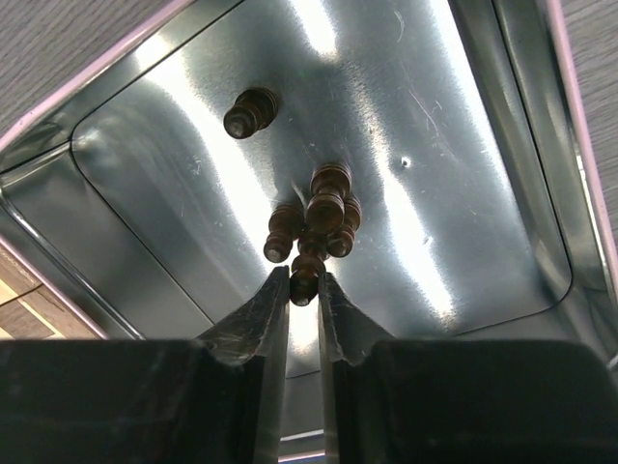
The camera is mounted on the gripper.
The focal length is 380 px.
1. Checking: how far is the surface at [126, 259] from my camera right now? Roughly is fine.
roughly 19 cm
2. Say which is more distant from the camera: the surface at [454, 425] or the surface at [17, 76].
the surface at [17, 76]
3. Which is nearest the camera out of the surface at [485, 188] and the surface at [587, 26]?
the surface at [587, 26]
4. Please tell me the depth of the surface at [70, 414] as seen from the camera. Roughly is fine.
roughly 3 cm
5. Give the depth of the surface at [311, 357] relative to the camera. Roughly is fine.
roughly 22 cm
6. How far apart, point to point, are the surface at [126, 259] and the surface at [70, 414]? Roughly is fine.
roughly 17 cm
